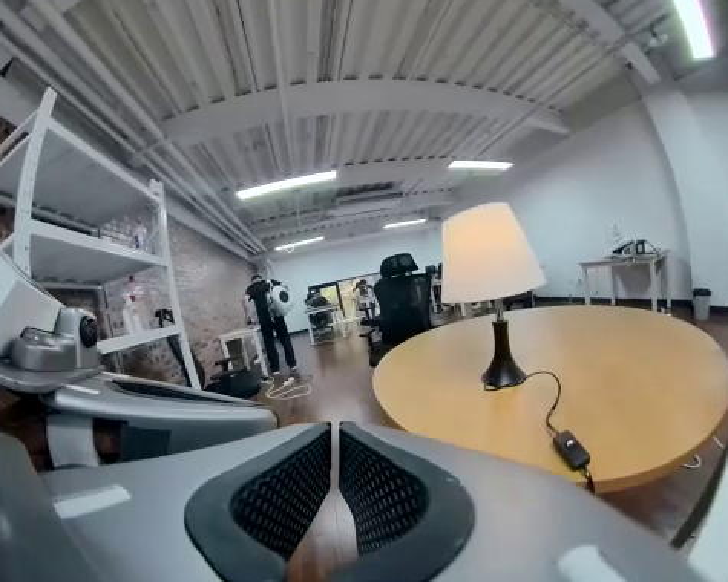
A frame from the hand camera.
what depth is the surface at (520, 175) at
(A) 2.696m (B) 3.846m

(B)

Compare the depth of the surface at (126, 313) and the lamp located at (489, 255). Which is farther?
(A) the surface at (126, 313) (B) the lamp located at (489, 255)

(A)

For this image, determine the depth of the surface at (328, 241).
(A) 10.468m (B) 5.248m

(B)

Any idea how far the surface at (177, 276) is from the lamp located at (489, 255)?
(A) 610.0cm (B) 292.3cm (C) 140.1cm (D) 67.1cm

(B)

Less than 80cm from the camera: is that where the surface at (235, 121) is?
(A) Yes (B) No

(B)

